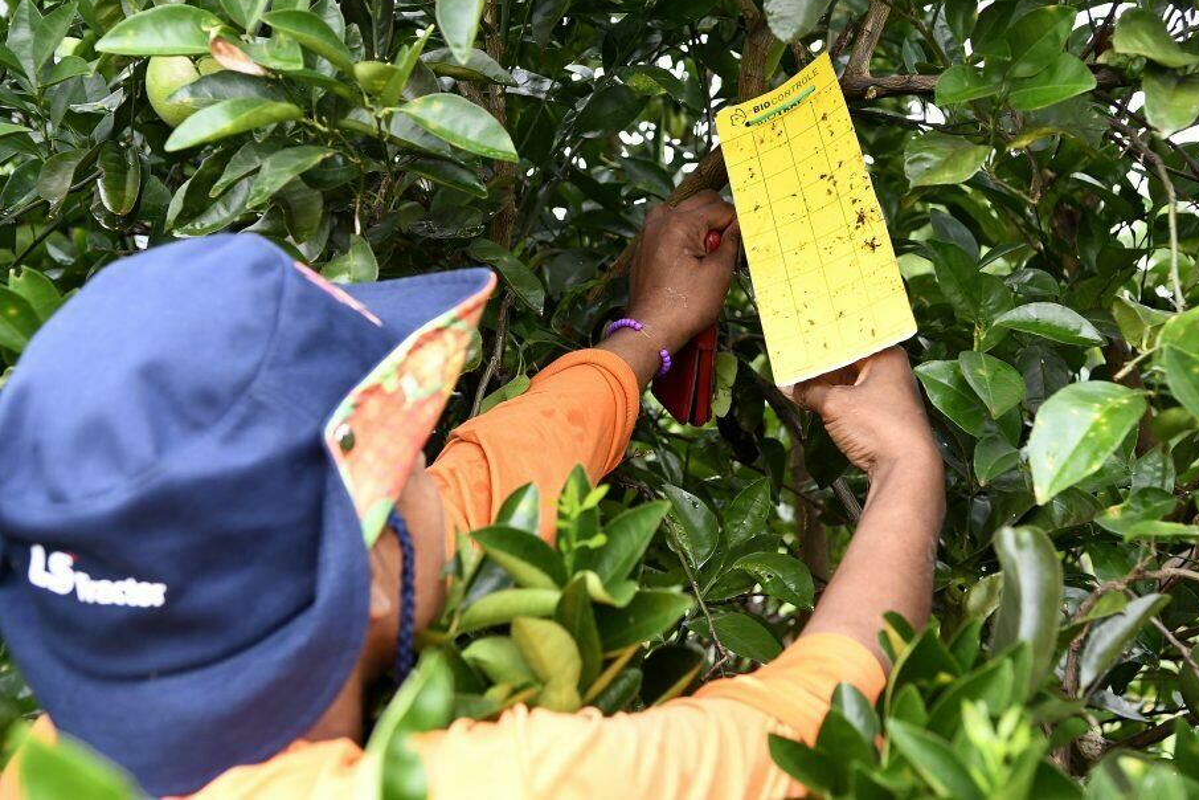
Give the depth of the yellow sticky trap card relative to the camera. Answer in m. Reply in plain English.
The depth of the yellow sticky trap card is 1.40 m.
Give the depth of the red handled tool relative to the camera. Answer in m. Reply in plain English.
The depth of the red handled tool is 1.60 m.
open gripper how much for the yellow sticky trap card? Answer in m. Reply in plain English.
The yellow sticky trap card is approximately 0.10 m in width.
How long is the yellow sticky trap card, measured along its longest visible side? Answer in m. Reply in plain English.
The physical length of the yellow sticky trap card comes to roughly 0.20 m.
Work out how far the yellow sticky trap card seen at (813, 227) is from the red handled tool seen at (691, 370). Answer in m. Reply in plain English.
The distance of the yellow sticky trap card seen at (813, 227) from the red handled tool seen at (691, 370) is about 0.24 m.
